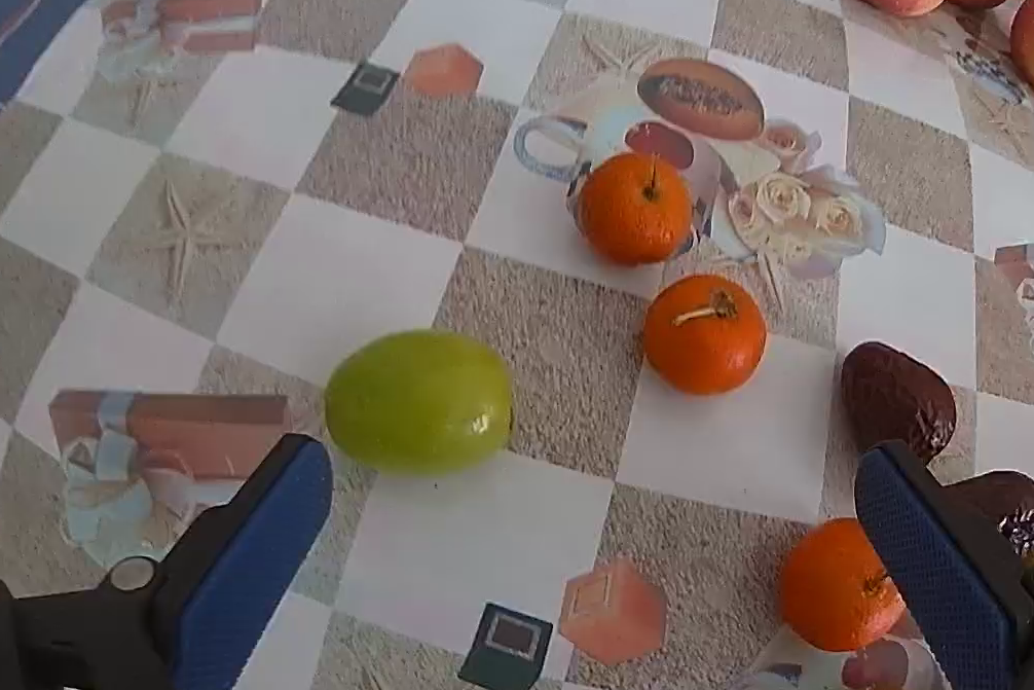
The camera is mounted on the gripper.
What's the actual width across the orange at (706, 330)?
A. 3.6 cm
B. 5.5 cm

A

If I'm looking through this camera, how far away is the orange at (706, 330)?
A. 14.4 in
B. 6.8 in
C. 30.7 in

B

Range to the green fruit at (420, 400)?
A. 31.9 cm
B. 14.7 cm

B

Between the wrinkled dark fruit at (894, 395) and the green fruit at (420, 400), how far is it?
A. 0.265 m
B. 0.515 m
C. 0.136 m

C

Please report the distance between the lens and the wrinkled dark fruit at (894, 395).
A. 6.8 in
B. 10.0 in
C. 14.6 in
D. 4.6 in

A

